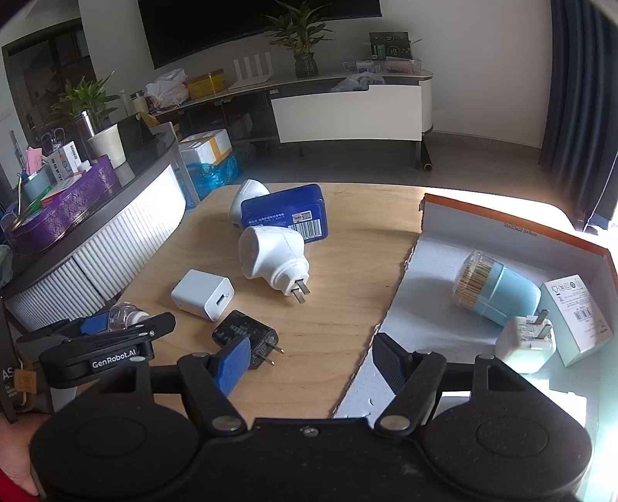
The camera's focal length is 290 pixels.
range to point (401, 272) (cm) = 27.8
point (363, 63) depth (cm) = 101.3
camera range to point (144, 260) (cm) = 59.6
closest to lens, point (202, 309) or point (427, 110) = point (202, 309)
